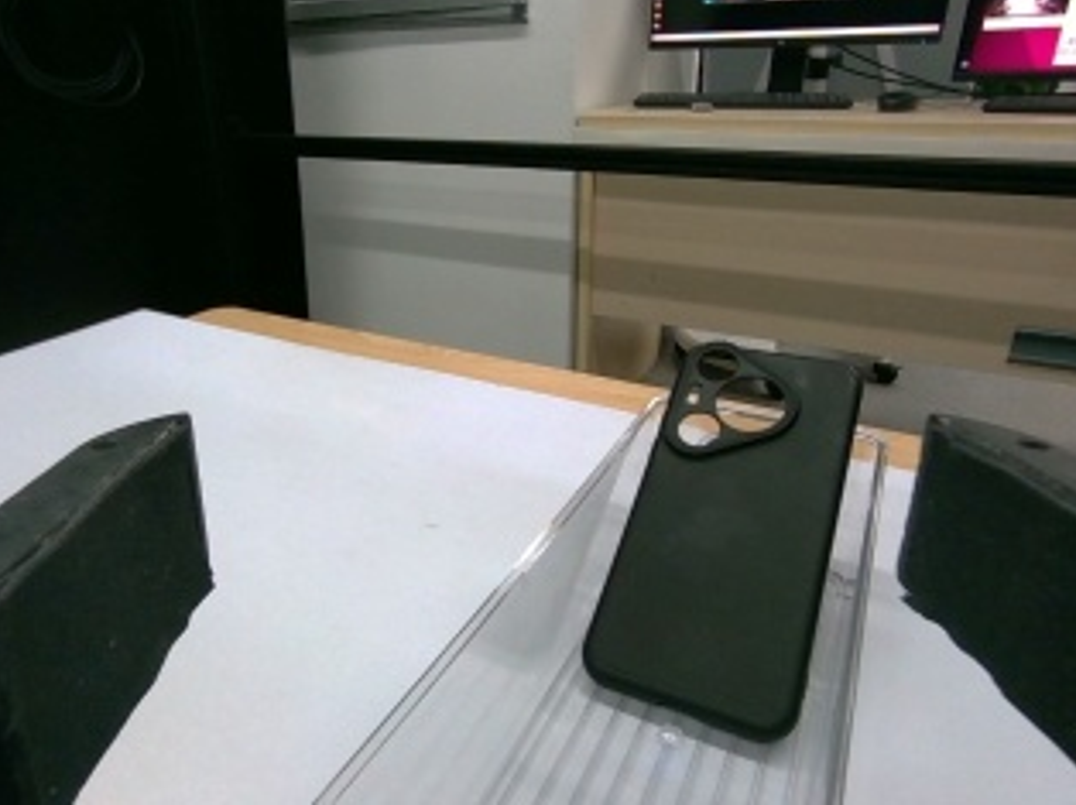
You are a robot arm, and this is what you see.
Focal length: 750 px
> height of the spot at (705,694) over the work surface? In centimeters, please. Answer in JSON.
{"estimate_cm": 1.7}
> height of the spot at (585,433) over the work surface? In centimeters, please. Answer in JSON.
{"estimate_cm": 0.0}
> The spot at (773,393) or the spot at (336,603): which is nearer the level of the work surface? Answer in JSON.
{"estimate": "spot at (336,603)"}
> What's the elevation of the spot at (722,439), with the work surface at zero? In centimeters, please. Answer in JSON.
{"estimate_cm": 7.3}
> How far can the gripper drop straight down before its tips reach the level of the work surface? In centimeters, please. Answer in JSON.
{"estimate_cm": 16.5}
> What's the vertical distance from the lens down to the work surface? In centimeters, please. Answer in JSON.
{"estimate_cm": 21.5}
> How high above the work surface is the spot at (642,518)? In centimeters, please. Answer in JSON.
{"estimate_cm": 4.8}
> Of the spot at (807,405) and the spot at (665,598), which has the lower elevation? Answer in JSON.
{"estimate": "spot at (665,598)"}
